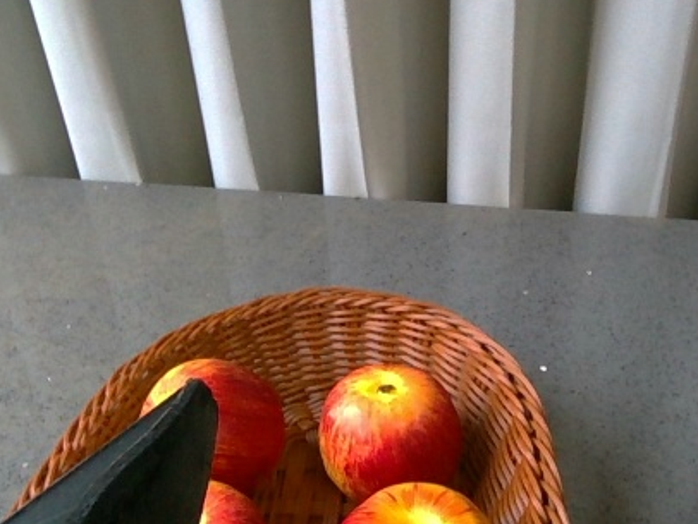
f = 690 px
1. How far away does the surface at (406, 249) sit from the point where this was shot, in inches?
24.1 in
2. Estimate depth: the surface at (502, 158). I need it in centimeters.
63.5 cm
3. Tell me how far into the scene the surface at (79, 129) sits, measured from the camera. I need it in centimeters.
73.4 cm
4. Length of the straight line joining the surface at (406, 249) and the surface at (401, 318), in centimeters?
20.3 cm
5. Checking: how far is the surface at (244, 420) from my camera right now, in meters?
0.332 m
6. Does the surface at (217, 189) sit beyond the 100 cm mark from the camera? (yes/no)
No
